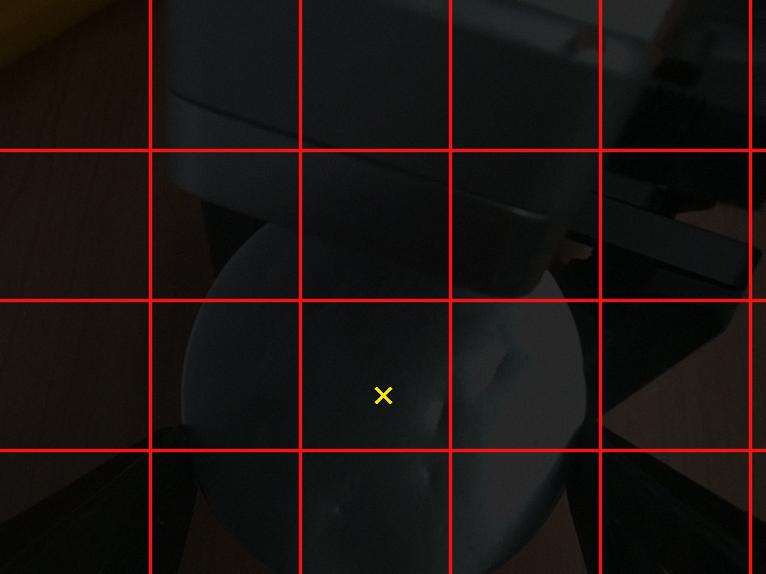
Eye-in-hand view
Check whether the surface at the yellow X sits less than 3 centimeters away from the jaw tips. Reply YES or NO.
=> YES
